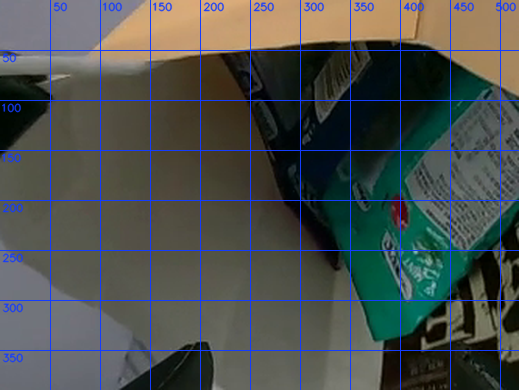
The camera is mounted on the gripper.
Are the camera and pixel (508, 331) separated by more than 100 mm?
yep
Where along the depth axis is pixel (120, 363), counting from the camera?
721 mm or so.
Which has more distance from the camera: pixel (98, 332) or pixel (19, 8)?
I'd go with pixel (98, 332).
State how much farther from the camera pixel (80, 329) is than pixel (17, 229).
473 mm, approximately.
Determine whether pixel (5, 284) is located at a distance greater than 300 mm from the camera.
yep
